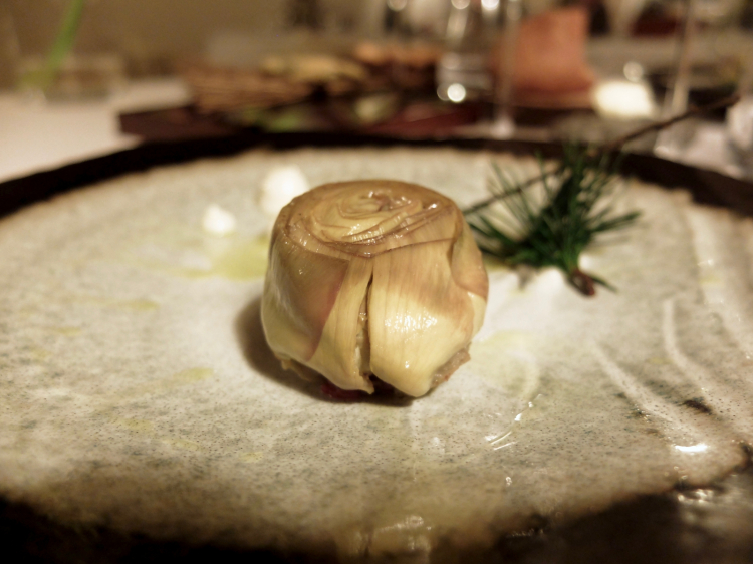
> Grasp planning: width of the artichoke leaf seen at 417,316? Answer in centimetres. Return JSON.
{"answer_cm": 2.3}
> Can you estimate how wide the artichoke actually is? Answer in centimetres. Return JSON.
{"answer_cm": 4.9}
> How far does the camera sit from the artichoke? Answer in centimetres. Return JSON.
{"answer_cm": 18.9}
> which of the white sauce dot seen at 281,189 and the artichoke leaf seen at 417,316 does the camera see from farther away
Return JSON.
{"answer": "white sauce dot"}
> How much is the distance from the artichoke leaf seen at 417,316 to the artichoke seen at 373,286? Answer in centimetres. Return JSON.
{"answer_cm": 1.1}
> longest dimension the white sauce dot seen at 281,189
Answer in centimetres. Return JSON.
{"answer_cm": 1.7}
